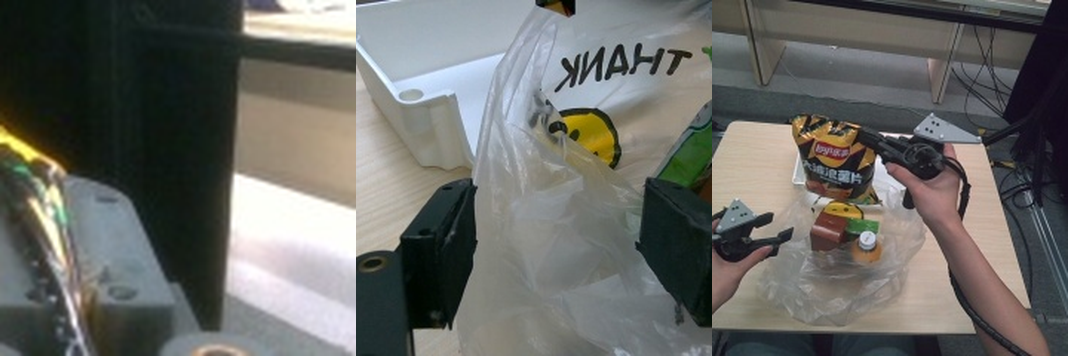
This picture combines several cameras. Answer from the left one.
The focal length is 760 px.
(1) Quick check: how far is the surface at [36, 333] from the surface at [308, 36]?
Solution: 1.24 m
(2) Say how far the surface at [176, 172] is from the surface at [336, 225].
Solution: 1.18 m
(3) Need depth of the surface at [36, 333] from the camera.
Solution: 0.08 m
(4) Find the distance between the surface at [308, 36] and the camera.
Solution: 1.28 m
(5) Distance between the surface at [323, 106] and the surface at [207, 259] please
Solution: 0.52 m
